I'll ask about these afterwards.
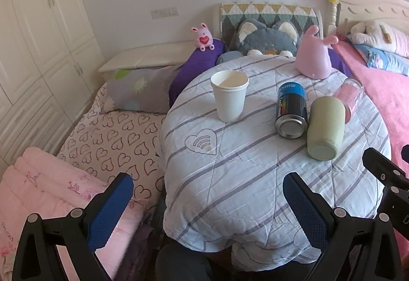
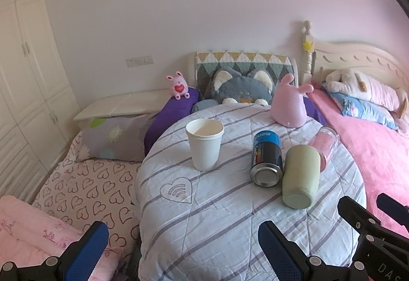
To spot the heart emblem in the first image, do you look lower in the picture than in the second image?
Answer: no
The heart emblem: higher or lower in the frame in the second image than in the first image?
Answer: lower
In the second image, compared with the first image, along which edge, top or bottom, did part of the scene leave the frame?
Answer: bottom
